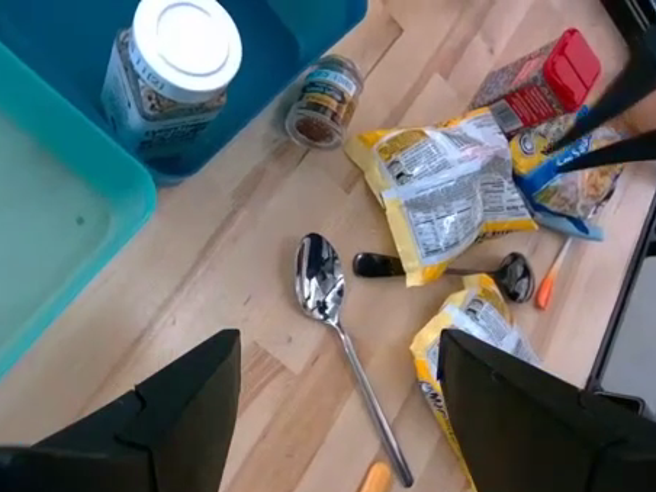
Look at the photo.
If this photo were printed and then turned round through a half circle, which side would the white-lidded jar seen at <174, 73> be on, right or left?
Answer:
right
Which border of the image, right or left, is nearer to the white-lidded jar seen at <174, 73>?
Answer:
left
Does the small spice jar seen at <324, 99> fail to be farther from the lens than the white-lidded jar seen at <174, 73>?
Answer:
no
